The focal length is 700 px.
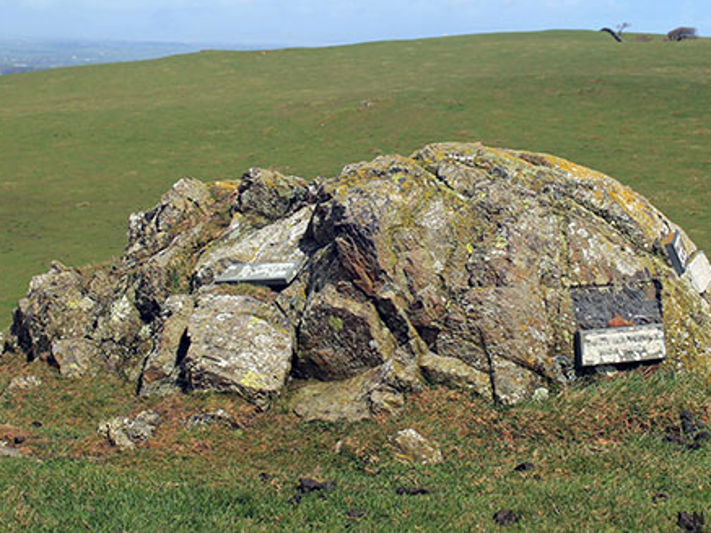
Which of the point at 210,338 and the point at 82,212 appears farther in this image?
the point at 82,212

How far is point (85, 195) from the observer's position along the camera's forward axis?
59.3 meters

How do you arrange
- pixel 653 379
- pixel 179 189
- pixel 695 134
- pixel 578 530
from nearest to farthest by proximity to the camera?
pixel 578 530 → pixel 653 379 → pixel 179 189 → pixel 695 134

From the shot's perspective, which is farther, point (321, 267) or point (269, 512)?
point (321, 267)

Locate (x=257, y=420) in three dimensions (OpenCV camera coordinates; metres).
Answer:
(-2.21, 3.47, 15.89)

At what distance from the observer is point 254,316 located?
1787 cm

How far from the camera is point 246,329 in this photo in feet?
57.2

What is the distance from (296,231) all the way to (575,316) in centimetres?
865

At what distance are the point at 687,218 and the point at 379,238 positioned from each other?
3335cm

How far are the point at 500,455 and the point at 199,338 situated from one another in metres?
7.91

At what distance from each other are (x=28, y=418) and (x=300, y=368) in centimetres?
696

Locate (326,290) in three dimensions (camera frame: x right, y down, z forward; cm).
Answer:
(-74, 59, 1758)

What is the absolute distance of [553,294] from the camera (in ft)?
55.6

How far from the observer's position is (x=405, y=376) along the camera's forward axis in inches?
634

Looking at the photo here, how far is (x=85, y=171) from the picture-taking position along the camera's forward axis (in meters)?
66.7

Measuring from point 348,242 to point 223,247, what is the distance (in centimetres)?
603

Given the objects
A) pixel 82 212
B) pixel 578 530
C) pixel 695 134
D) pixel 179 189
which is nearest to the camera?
pixel 578 530

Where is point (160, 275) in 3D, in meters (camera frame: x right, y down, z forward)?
(-6.12, 0.27, 21.83)

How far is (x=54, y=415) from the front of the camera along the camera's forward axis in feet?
57.9

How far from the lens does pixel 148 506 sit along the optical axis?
1164cm

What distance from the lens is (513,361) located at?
52.9ft

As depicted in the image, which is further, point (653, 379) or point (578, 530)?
point (653, 379)

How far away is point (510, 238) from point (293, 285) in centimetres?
588
